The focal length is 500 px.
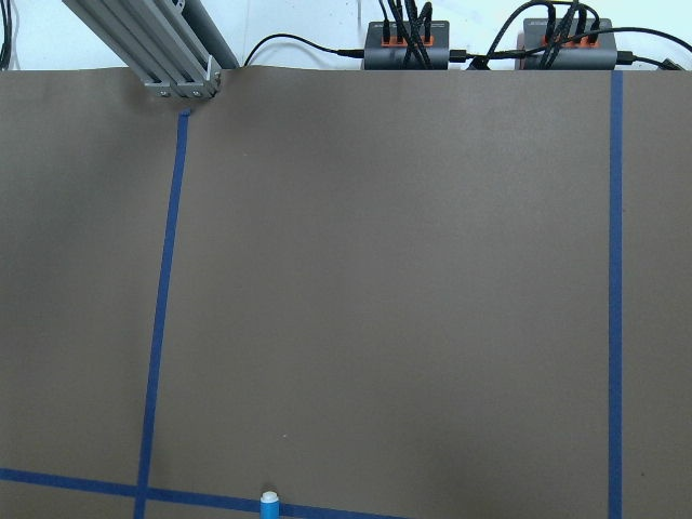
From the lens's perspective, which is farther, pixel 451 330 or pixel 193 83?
pixel 193 83

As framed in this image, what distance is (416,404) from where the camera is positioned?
42.3 centimetres

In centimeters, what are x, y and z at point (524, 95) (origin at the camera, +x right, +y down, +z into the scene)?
(16.2, -14.7, 45.3)

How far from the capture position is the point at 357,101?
1.552 feet

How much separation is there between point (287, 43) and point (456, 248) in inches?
13.71

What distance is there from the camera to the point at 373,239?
0.450 meters

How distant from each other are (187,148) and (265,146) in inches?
3.08

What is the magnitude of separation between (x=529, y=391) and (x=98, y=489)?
0.385m

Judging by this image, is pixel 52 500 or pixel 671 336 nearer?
pixel 671 336

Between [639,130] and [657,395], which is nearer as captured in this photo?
[657,395]

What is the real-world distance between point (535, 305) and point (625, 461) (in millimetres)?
139

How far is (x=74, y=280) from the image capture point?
48.0 cm

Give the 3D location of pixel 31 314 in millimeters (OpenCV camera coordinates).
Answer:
(-303, 54, 480)

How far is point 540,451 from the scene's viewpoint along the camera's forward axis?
1.327 feet

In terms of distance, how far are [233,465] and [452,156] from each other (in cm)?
33.6

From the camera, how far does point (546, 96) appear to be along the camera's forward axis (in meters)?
0.451

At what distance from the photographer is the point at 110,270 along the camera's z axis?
0.477 meters

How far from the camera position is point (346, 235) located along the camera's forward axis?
0.454 meters

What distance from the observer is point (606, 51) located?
52.2 centimetres

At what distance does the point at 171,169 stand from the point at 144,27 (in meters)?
0.136

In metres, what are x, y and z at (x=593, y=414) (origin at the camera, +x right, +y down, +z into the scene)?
(0.200, 0.127, 0.404)
